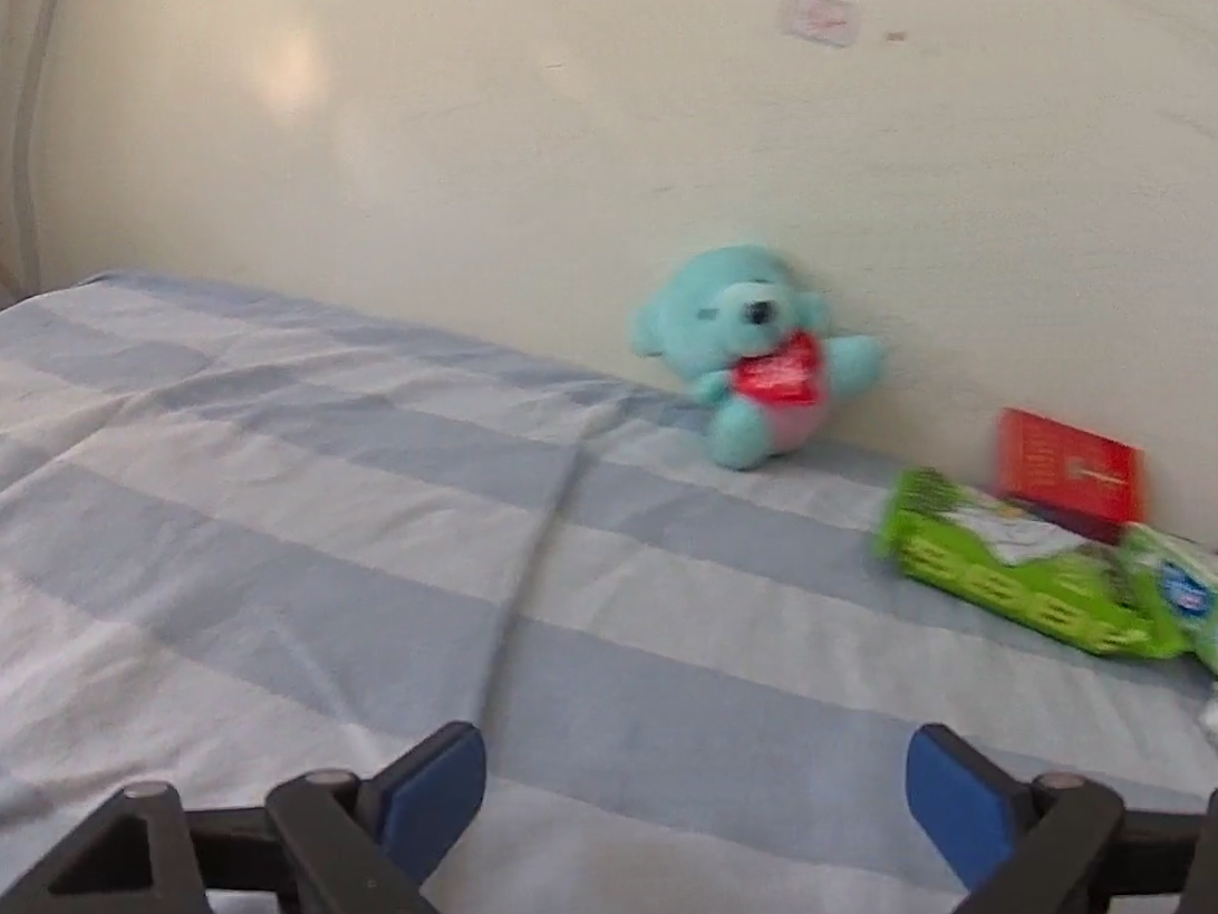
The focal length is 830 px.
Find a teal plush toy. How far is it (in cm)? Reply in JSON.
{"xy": [734, 326], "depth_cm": 35.2}
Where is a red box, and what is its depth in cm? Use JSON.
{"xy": [1088, 482], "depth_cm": 39.8}
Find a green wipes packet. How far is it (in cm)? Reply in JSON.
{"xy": [950, 537], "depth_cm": 29.8}
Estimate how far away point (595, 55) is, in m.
0.362
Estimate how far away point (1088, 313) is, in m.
0.392
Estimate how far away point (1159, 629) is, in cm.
28.3
